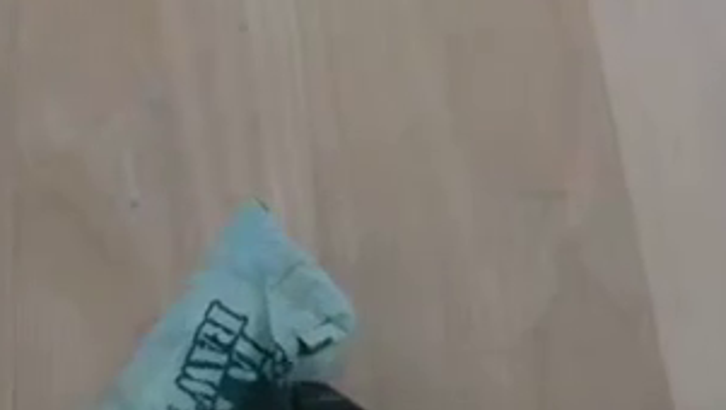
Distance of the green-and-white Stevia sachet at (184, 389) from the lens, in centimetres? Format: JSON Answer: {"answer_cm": 10.3}
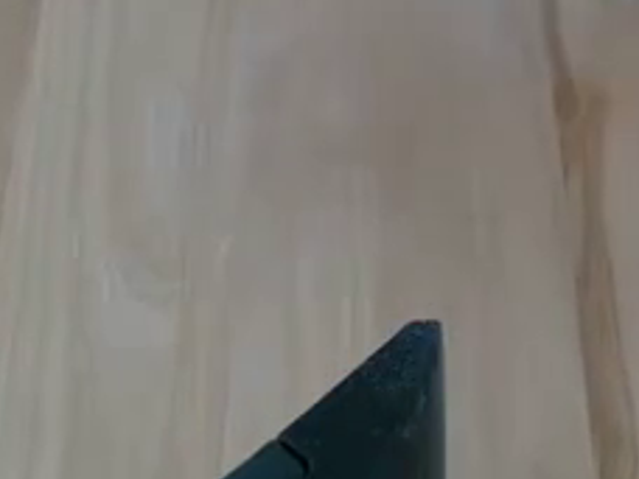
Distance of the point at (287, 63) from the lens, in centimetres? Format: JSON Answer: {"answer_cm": 24.2}
